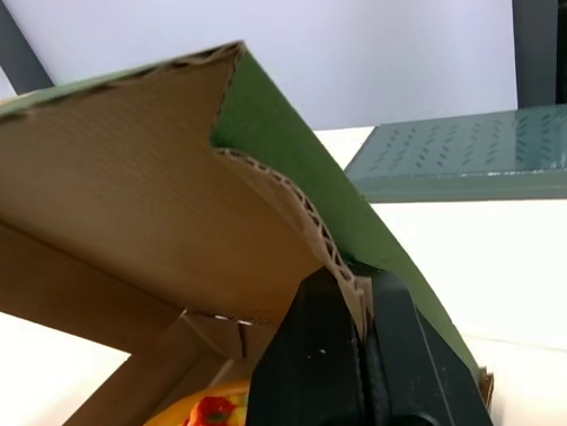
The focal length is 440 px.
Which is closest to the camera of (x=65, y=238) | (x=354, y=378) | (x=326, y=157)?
(x=354, y=378)

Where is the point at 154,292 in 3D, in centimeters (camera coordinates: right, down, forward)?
(-8.3, 5.2, 28.7)

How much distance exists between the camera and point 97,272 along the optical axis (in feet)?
0.877

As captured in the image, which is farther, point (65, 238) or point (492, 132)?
point (492, 132)

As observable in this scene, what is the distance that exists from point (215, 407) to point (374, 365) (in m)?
0.205

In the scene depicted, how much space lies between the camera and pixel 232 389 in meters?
0.248

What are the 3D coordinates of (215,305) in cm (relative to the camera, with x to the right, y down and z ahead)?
(-4.2, 5.9, 27.7)

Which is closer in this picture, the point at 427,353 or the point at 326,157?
the point at 427,353

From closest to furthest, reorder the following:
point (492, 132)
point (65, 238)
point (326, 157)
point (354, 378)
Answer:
point (354, 378)
point (326, 157)
point (65, 238)
point (492, 132)

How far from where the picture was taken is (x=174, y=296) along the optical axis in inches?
11.18

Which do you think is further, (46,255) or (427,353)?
(46,255)

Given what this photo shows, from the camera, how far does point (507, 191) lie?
15.14 inches

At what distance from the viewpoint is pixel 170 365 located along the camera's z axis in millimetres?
302

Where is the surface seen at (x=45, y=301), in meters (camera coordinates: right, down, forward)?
(-0.133, 0.050, 0.250)

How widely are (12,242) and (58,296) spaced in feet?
0.132

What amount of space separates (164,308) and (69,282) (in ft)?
0.218

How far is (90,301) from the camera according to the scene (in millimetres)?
267

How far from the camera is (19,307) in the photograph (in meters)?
0.244

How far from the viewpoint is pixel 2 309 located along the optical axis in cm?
24.0

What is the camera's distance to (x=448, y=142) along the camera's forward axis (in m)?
0.464

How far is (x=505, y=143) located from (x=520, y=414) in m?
0.283

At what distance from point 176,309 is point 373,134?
346 millimetres

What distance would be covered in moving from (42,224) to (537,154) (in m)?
0.385
